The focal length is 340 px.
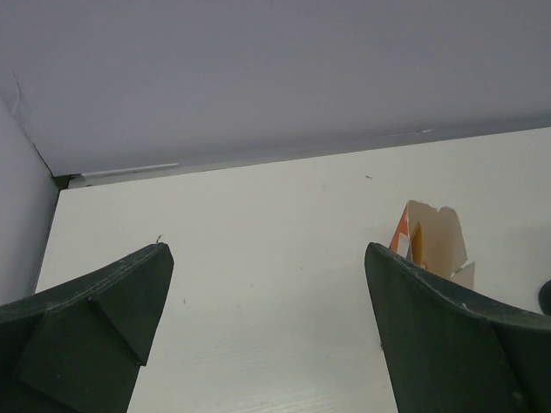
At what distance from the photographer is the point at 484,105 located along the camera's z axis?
680 millimetres

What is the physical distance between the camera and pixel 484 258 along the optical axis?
0.501 m

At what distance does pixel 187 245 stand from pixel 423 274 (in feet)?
1.457

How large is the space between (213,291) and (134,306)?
0.362m

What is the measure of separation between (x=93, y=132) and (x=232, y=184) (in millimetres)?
239

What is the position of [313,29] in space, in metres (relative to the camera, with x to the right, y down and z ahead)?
(0.056, -0.260, 0.499)

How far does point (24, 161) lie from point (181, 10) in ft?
1.095

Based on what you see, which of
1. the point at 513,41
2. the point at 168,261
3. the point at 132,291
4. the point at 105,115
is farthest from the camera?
the point at 513,41

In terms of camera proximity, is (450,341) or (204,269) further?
(204,269)

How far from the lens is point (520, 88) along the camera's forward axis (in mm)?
665

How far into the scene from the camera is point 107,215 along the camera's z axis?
21.37 inches

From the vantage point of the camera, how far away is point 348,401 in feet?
1.230

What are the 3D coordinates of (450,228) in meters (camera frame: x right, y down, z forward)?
(0.195, 0.025, 0.377)

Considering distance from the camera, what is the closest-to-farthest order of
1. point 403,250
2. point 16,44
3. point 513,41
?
point 403,250, point 16,44, point 513,41

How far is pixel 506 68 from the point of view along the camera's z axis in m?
0.621

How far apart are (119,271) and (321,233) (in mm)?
440

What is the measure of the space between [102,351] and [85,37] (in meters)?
0.488

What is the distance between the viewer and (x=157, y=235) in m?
0.519

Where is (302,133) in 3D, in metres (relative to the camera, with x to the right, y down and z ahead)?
(0.052, -0.137, 0.645)

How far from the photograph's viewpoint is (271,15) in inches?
18.61

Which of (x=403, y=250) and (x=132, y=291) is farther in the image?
(x=403, y=250)

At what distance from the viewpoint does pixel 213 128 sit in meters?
0.597

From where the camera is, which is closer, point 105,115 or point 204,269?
point 204,269
